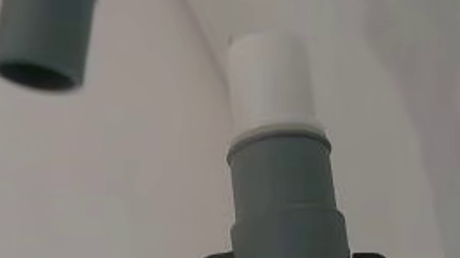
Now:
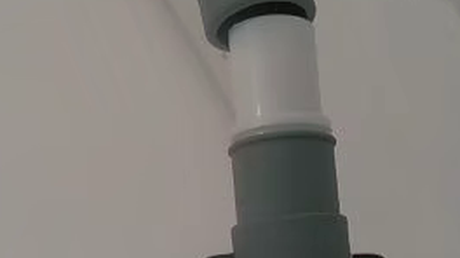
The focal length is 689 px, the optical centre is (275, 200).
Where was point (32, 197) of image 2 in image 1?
[32, 168]
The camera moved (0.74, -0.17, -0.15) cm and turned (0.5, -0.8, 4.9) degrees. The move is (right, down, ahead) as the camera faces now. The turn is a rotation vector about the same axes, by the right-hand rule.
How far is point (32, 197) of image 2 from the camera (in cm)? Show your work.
Match in image 1: (32, 168)
Lens distortion: small
With the camera's turn undone = (32, 168) rotated by (-0.5, 0.8, -4.9) degrees = (41, 195)
Disparity in x = 41 − 32 = 9 px, too small to triangulate
Estimated depth ≈ 48.5 cm
